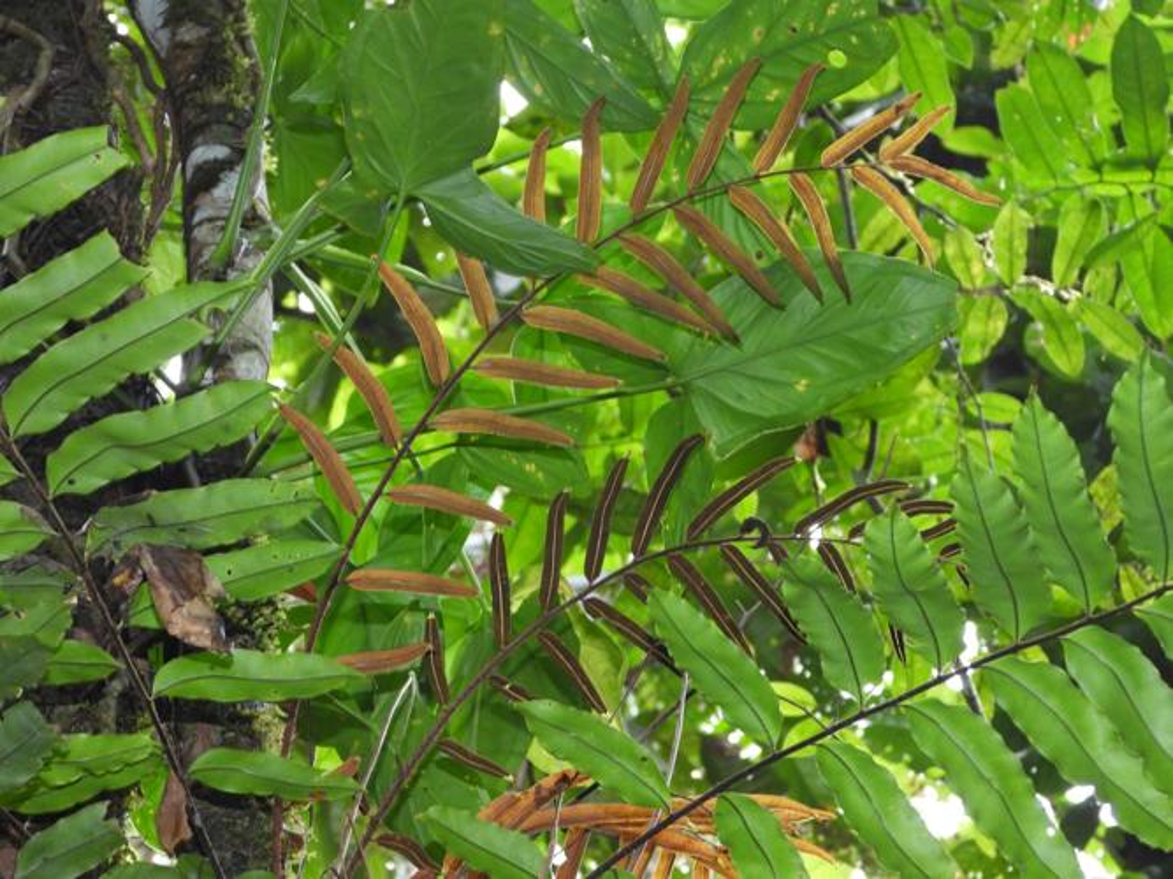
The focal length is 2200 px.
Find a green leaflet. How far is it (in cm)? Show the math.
Pixel: (203, 515)
Opposite edges: (88, 533), (317, 498)
Span in pixels = √((317 - 88)² + (533 - 498)²) = 232 px
Real span ≈ 9.5 cm
Distance from the camera = focal length × real span / span in pixels = 2200 × 9.5 / 232 = 90.1 cm
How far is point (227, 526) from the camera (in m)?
0.905
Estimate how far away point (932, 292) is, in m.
1.072
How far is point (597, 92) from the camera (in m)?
1.127
